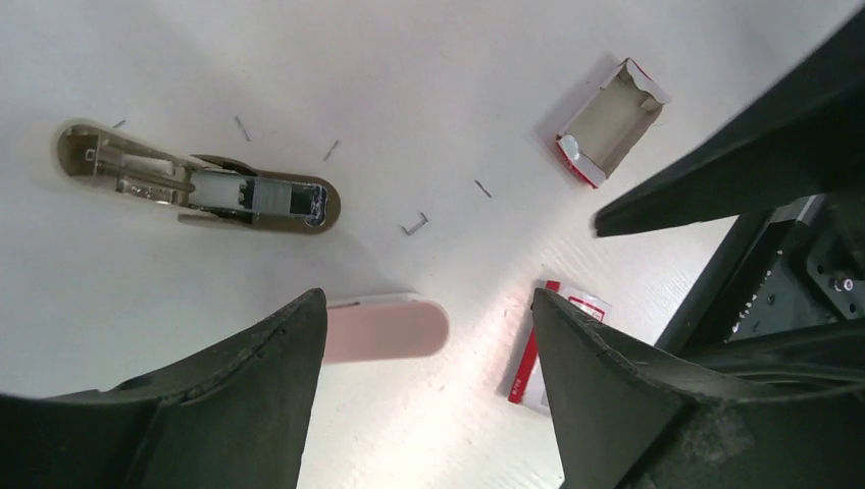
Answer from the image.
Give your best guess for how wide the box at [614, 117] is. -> 38 mm
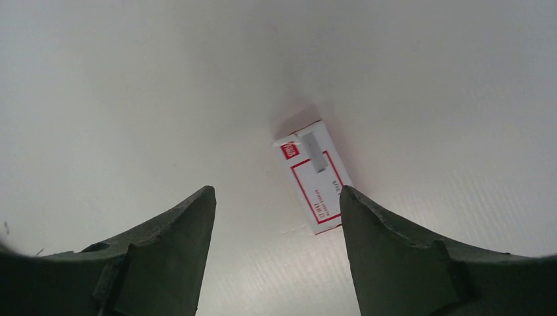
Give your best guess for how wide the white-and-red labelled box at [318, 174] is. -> 36 mm
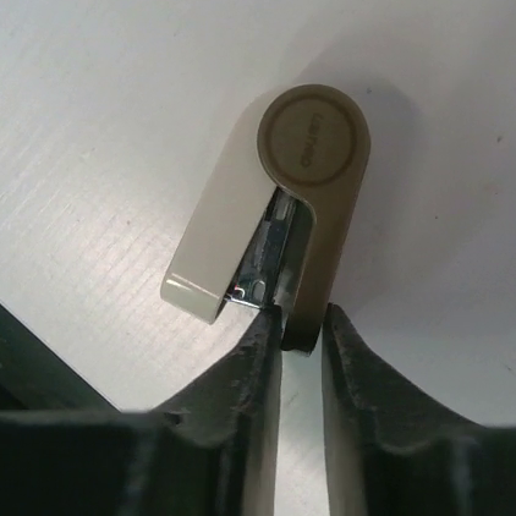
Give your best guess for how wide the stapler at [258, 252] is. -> 35 mm
